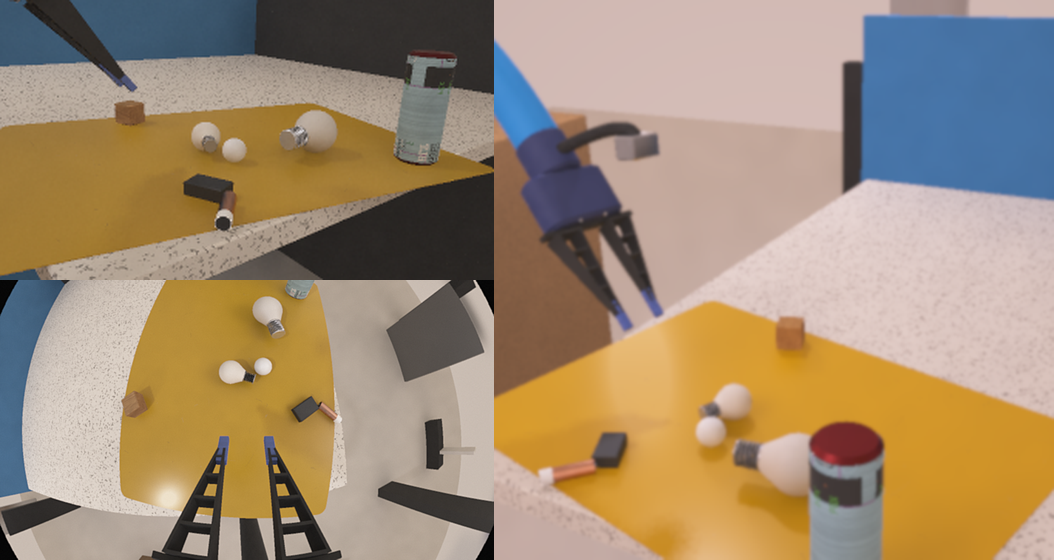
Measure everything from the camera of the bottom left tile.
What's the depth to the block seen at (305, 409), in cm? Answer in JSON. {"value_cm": 25.7}
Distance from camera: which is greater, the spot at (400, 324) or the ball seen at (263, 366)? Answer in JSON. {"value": "spot at (400, 324)"}
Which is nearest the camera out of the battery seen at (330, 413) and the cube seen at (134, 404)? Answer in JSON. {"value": "cube"}
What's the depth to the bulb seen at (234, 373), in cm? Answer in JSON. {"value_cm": 23.5}
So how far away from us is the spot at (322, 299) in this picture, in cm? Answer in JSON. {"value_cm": 121.6}
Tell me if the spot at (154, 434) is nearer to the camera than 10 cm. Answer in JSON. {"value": false}
